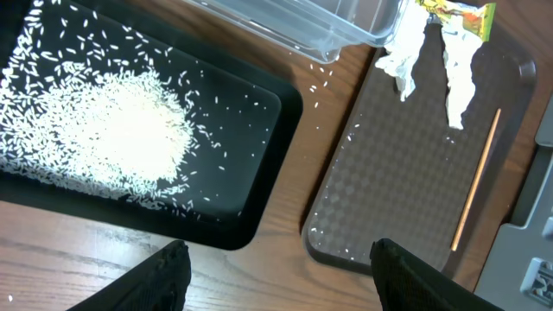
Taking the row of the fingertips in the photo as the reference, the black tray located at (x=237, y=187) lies above it.
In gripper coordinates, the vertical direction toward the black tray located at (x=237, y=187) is down.
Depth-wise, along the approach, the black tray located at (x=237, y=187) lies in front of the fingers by 20.5 cm.
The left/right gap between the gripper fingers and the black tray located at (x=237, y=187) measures 4.7 cm to the left.
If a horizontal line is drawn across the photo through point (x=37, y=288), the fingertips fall above it.
